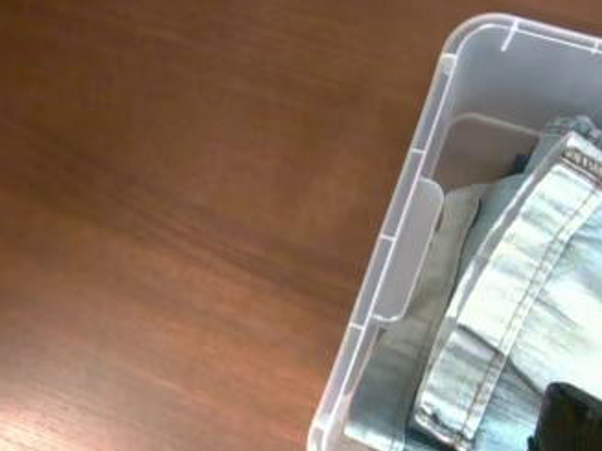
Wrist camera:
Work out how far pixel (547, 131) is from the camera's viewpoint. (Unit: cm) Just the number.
38.8
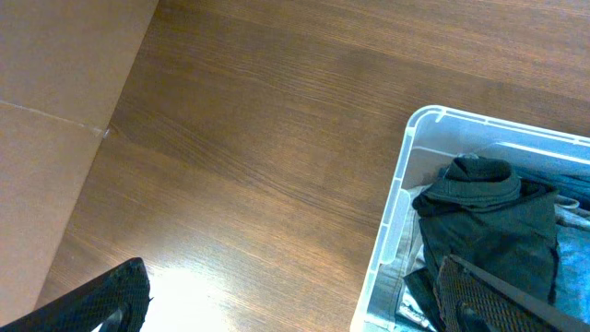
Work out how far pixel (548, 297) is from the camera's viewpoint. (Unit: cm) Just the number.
29.4
